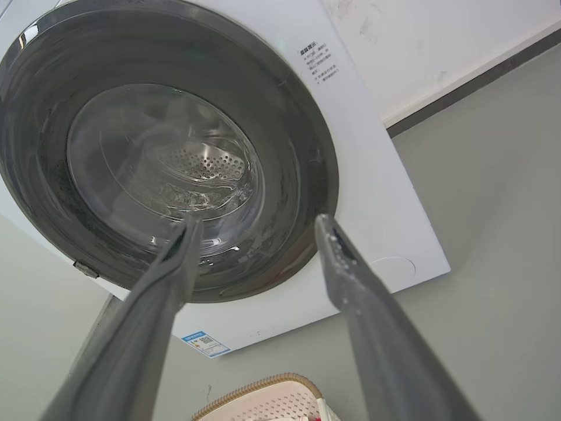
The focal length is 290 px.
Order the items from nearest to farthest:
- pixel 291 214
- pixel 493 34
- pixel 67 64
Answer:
pixel 67 64, pixel 291 214, pixel 493 34

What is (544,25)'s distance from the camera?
82.9cm

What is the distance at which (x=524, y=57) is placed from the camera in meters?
0.887

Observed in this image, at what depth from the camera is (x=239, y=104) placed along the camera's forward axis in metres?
0.333

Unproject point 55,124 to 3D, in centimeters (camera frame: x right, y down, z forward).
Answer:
(-30.1, -11.6, 35.2)

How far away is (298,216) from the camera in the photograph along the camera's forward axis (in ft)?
1.401

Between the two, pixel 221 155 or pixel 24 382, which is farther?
pixel 24 382

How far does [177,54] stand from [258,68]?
3.53 inches

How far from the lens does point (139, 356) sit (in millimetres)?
62

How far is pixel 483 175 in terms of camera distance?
0.728 m

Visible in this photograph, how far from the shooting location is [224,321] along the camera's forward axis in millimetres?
655

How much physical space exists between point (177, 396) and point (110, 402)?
904 millimetres

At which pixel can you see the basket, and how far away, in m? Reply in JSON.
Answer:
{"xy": [267, 392], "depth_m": 0.490}

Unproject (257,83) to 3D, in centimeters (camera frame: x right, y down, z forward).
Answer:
(-2.5, -13.7, 30.5)

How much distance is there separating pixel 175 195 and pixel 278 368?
0.463 m

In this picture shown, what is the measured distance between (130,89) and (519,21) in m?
1.057

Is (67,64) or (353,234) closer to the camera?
(67,64)

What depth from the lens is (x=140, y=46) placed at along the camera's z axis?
290 millimetres
